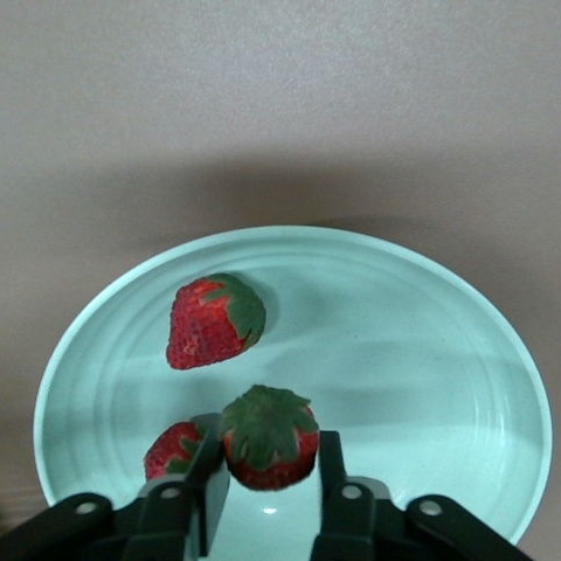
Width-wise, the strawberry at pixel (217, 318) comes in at 32 millimetres.
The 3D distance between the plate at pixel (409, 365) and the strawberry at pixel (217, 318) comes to 82 millimetres.
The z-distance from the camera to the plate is 183 millimetres.
